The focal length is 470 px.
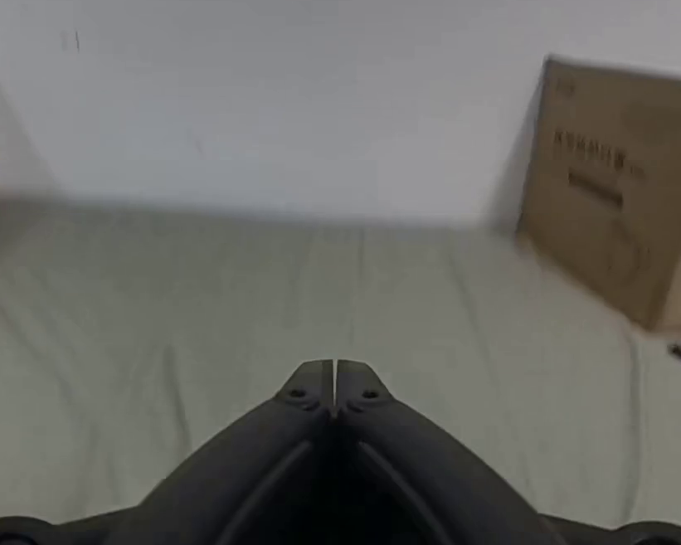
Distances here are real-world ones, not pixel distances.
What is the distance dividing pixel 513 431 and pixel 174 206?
0.94 metres

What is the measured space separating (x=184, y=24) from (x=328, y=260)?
2.089 feet

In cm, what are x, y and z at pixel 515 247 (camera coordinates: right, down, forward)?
(45.3, -5.2, 117.6)

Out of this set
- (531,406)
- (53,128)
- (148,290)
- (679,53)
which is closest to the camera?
(531,406)

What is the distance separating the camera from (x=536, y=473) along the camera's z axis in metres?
0.52

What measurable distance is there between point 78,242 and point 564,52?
1322 mm

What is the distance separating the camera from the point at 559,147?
1.12 metres

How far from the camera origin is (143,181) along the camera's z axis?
1.10 metres

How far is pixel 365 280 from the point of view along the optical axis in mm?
927

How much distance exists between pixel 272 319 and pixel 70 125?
0.74 m

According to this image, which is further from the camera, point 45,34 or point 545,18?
point 545,18

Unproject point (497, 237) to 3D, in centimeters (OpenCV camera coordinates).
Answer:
(42.3, -8.3, 123.3)

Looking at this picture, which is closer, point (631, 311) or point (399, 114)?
point (631, 311)

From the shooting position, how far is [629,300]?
88.4cm

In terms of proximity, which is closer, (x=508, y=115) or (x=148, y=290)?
(x=148, y=290)

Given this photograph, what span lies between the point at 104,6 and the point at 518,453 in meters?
1.19

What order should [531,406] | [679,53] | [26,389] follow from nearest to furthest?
[26,389], [531,406], [679,53]

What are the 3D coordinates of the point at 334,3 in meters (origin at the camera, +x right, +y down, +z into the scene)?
(-0.014, -0.624, 0.975)

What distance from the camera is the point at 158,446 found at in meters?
0.49

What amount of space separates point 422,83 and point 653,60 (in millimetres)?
802

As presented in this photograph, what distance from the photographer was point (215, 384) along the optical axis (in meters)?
0.60

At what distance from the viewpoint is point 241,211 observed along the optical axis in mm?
1175

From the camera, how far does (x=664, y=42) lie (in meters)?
1.14
